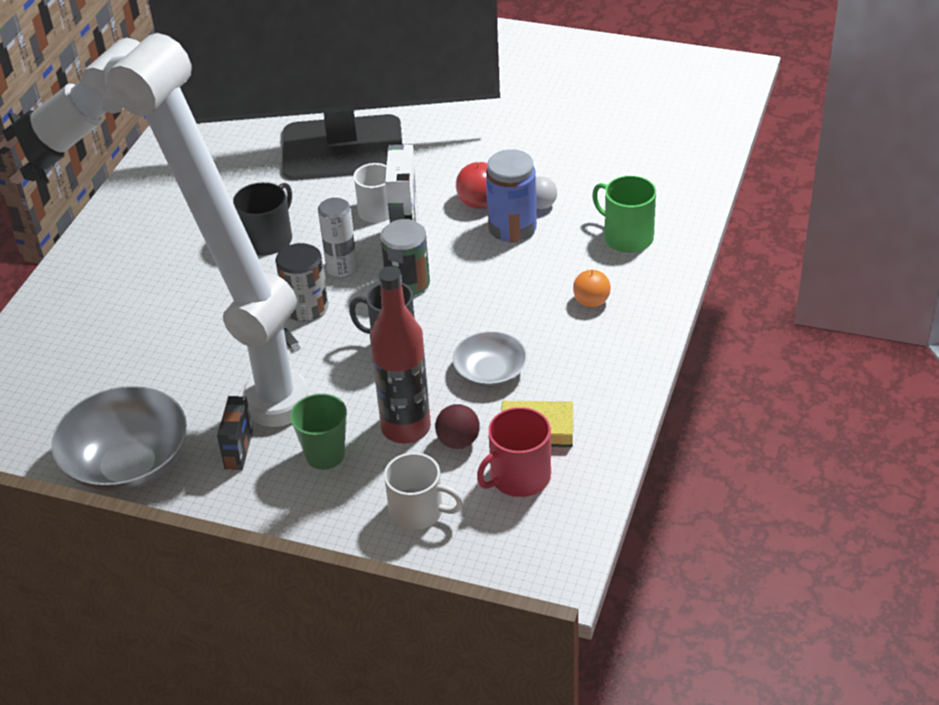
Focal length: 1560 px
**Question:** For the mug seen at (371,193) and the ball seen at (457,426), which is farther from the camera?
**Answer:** mug

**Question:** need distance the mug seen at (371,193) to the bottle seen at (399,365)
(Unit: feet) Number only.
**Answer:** 1.7

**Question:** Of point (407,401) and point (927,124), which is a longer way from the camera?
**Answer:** point (927,124)

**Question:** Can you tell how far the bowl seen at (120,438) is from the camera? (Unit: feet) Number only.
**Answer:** 7.7

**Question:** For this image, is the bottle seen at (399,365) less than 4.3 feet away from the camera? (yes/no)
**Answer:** no

